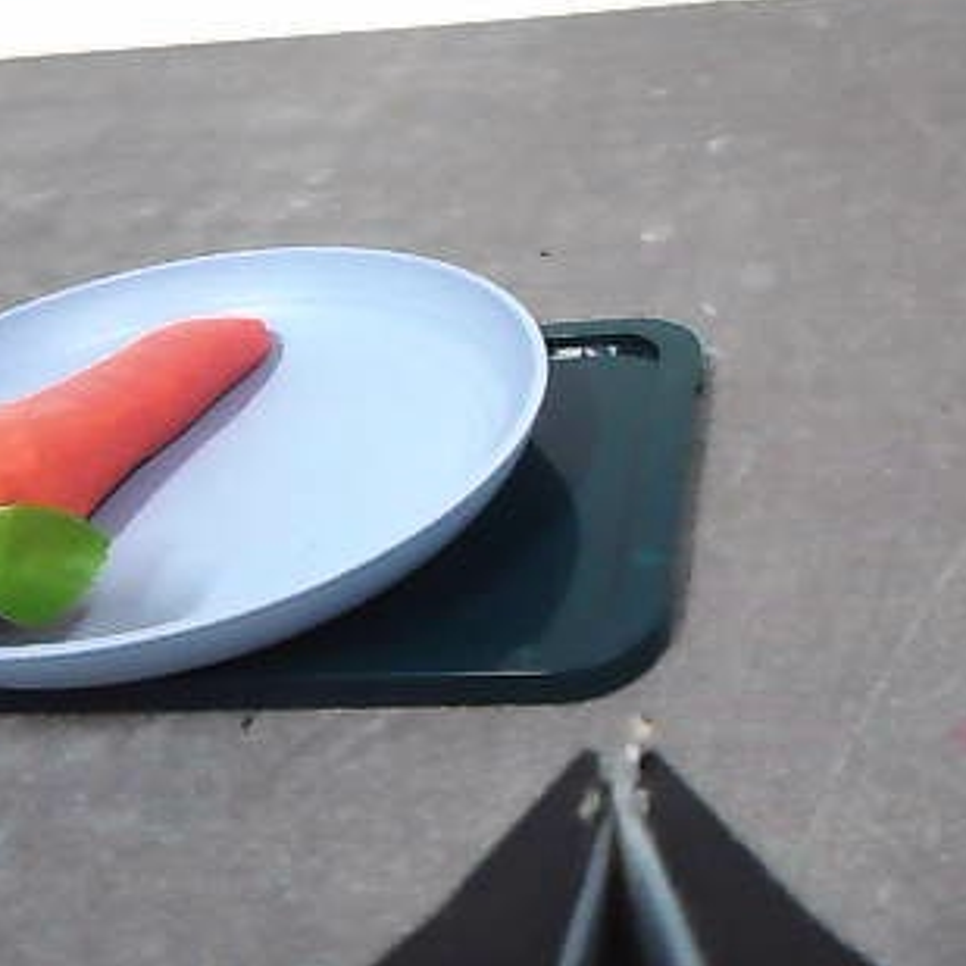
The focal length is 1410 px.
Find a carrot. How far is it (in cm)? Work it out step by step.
Position in the image: (51, 448)
Edges: (58, 384), (107, 495)
Size in the image = sqrt((107 - 58)^2 + (495 - 384)^2) = 121 px
Actual size: about 3.2 cm
Depth = focal length * actual size / size in the image = 1410 * 3.2 / 121 = 37.3 cm
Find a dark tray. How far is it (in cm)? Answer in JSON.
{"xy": [545, 604], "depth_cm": 33.1}
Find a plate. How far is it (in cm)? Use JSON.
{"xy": [329, 473], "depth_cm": 37.8}
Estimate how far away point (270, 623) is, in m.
0.306
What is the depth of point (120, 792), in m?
0.304
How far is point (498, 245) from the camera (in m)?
0.515
